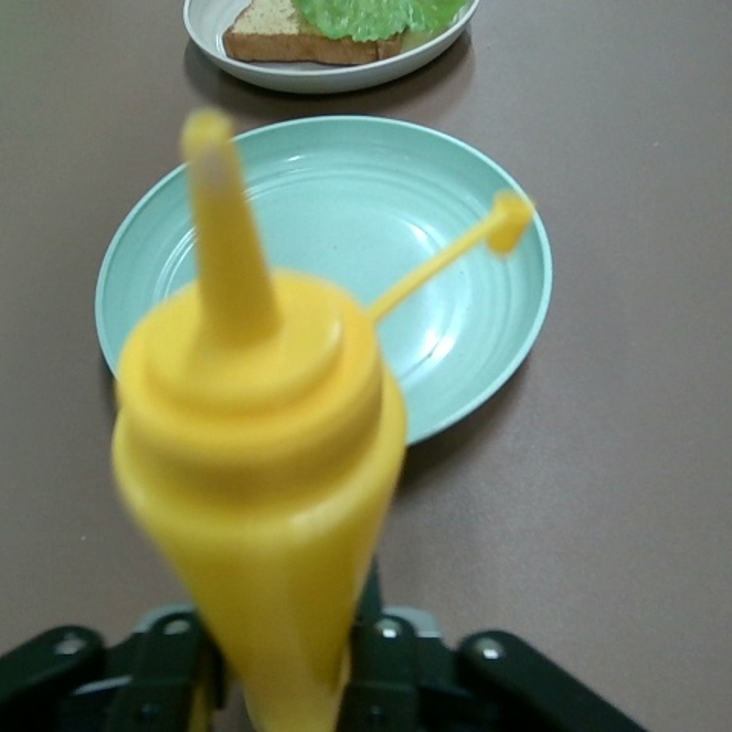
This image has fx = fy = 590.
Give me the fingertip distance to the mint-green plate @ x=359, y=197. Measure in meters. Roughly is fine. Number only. 0.21
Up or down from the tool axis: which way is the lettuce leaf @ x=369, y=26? up
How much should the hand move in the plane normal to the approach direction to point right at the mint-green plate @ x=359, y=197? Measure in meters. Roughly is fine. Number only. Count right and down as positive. [0.02, -0.13]
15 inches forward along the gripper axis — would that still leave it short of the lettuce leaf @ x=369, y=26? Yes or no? no
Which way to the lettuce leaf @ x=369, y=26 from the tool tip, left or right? right
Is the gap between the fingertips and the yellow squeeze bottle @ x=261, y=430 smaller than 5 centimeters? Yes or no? no
